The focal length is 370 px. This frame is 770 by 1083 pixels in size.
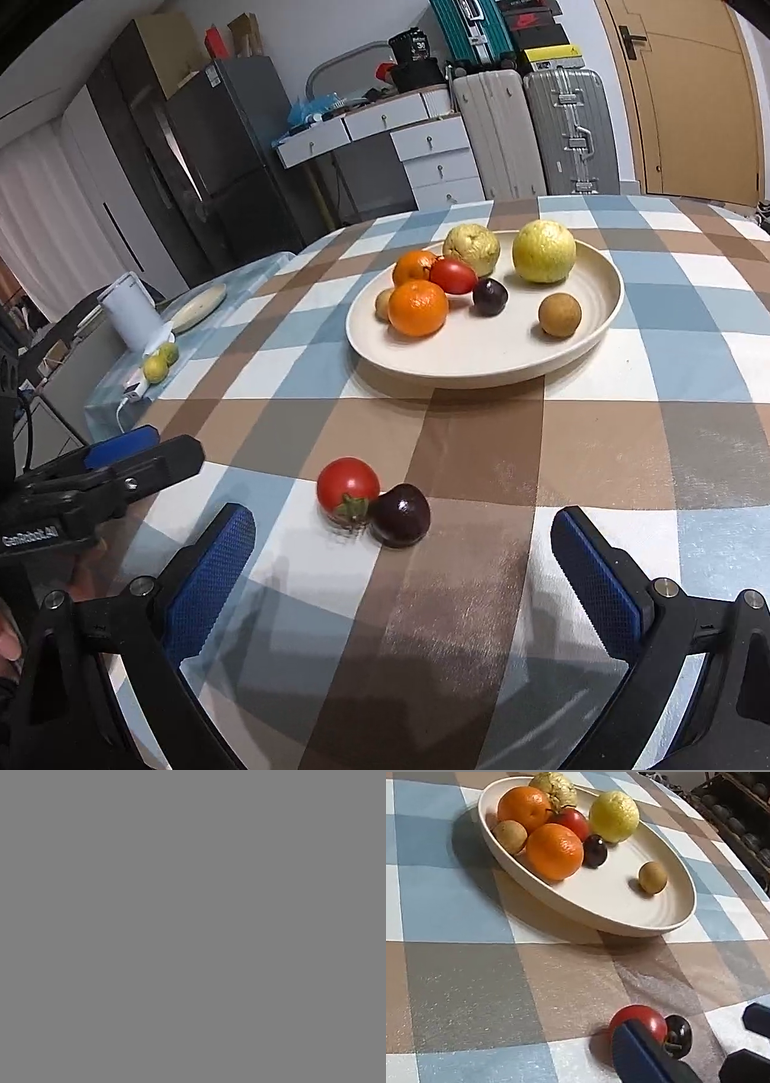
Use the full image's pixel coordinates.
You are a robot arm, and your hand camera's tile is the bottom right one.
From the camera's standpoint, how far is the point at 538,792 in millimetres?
278

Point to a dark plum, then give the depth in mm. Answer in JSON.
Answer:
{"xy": [677, 1032], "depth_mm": 199}

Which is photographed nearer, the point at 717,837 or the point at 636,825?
the point at 636,825

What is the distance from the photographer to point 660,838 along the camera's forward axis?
0.362 m

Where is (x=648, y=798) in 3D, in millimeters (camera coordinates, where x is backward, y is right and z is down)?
(-552, 120, -197)

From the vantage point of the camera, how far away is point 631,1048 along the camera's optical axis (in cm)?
10.9

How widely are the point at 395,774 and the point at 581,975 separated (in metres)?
0.253

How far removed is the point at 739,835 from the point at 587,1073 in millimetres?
1704

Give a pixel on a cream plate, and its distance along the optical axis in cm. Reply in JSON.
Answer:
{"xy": [647, 913], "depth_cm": 30.0}

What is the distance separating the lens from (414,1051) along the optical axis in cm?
14.3

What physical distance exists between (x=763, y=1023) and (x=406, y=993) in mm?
227

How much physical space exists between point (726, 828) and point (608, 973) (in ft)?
5.438

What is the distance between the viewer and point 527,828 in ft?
0.897

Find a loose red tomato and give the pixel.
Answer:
(640, 1018)

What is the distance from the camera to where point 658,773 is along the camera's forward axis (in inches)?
94.85

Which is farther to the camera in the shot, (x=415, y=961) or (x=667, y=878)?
(x=667, y=878)

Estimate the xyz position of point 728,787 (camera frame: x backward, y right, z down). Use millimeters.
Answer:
(-1770, 855, -703)

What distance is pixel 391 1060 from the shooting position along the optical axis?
0.135 meters

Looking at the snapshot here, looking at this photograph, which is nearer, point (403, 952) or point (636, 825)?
point (403, 952)

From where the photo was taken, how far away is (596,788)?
473 millimetres
